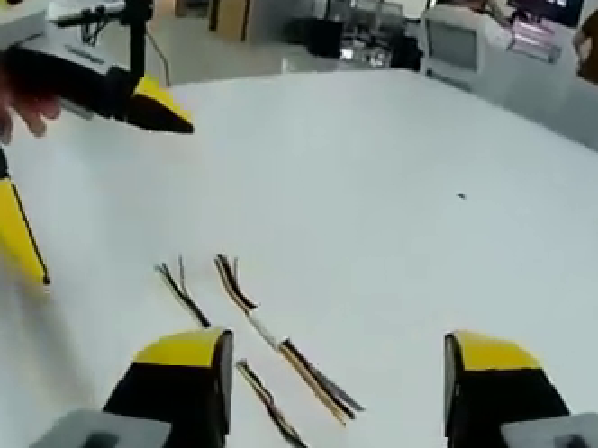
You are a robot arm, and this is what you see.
Which has the larger depth value, point column 135, row 432 or point column 557, row 276? Answer in a sentence.
Answer: Comparing how far point column 135, row 432 and point column 557, row 276 are from the camera, the farther is point column 557, row 276.
Which has the larger depth value, point column 179, row 74 or point column 438, row 348? Answer in a sentence.
Answer: Comparing how far point column 179, row 74 and point column 438, row 348 are from the camera, the farther is point column 179, row 74.
Which has the larger depth value, point column 537, row 8 or point column 339, row 245? Answer in a sentence.
Answer: Comparing how far point column 537, row 8 and point column 339, row 245 are from the camera, the farther is point column 537, row 8.
Guess how far point column 56, row 125 is from the lens. Use inches. Answer in a sentence.
Answer: From where the picture was taken, point column 56, row 125 is about 18 in away.
how far away is point column 179, row 74 from point column 135, row 432
Use inches. Answer in a sentence.
Answer: The actual distance between point column 135, row 432 and point column 179, row 74 is close to 132 in.
